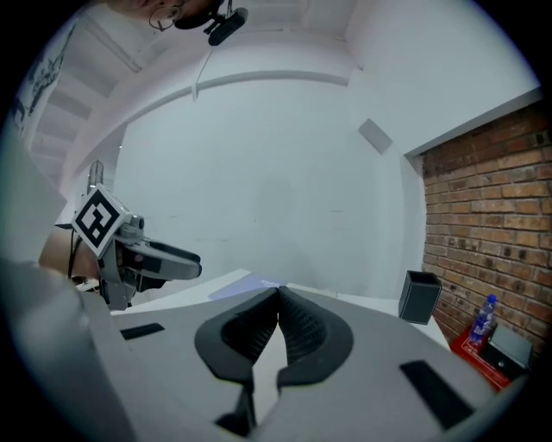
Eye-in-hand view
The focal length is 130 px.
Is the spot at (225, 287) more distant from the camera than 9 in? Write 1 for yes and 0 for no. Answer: 1
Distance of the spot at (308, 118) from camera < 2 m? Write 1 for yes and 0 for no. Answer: 1
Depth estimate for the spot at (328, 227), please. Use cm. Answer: Close to 78.1 cm.
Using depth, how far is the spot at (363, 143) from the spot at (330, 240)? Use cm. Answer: Roughly 75.0 cm in a straight line.
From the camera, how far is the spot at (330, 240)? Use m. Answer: Looks like 0.780 m.
